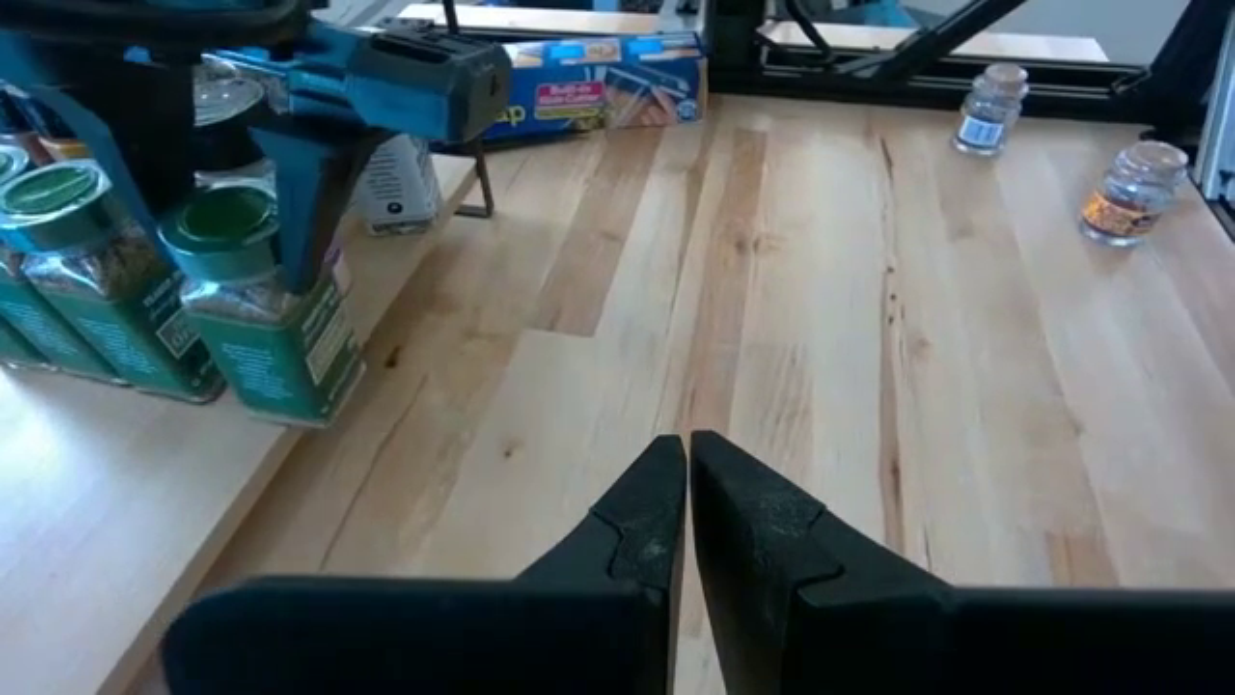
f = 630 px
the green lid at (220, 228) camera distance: 21.9 cm
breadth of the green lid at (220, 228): 3.7 cm
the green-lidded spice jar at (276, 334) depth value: 24.3 cm
